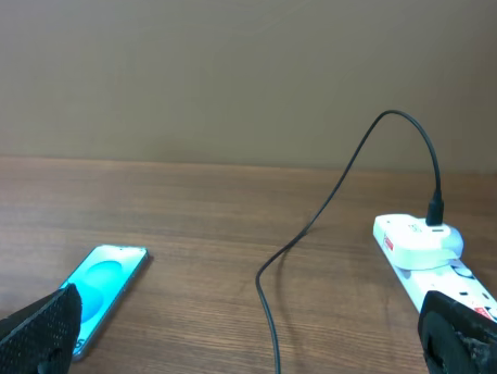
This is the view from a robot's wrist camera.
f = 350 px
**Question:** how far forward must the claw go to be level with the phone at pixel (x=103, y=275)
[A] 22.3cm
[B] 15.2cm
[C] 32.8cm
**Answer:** [A] 22.3cm

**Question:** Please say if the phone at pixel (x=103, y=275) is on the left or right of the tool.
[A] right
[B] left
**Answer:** [B] left

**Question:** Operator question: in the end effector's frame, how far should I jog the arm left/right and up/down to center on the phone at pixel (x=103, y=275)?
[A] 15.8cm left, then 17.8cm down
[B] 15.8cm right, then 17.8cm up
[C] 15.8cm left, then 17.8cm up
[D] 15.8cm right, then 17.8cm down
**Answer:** [A] 15.8cm left, then 17.8cm down

